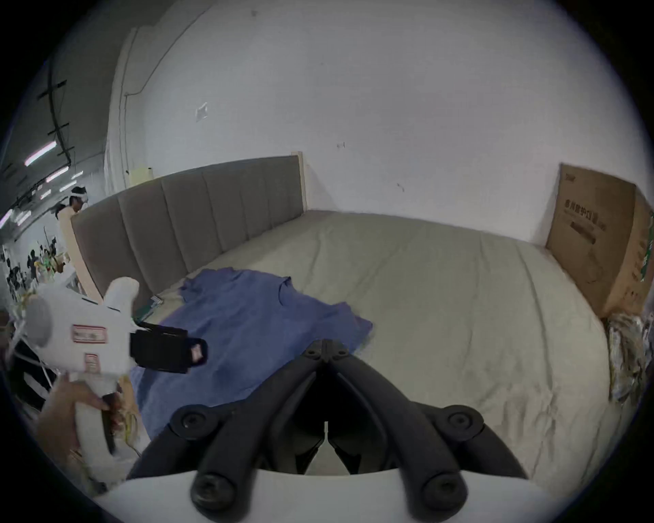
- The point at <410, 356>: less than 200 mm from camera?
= no
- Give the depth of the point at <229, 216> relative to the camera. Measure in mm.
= 705
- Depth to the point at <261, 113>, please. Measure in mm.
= 1011
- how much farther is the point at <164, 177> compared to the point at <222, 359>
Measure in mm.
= 145
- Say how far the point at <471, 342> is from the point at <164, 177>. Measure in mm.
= 919
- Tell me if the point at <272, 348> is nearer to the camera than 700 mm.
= yes
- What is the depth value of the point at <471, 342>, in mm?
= 281
